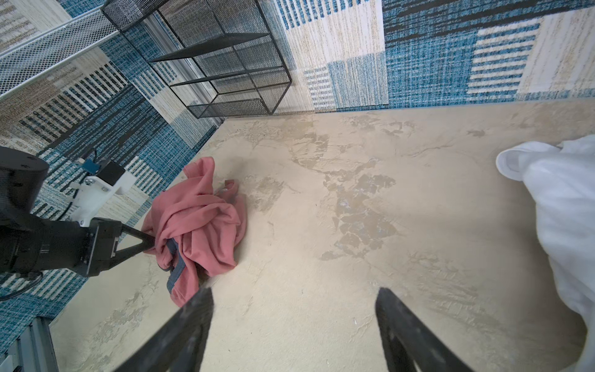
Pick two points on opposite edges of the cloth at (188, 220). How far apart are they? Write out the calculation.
True size ≈ 18.0 cm
Edge pixels: (166, 190), (226, 271)
Size in the image = sqrt((226 - 166)^2 + (271 - 190)^2) = 101 px
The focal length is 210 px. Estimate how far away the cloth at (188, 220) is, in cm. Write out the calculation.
Distance = focal length * true size / size in the image = 210 * 18.0 / 101 = 37.4 cm
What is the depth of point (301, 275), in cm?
31.7
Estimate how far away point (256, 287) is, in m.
0.335
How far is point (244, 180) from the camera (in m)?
0.518
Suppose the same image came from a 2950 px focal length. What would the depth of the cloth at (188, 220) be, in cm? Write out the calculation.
Distance = focal length * true size / size in the image = 2950 * 18.0 / 101 = 525.7 cm
